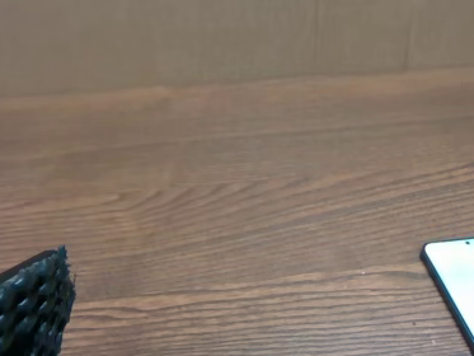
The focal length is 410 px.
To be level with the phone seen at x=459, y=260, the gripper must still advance 16cm.
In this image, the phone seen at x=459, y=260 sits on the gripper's right.
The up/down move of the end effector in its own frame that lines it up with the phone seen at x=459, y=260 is 15cm down.
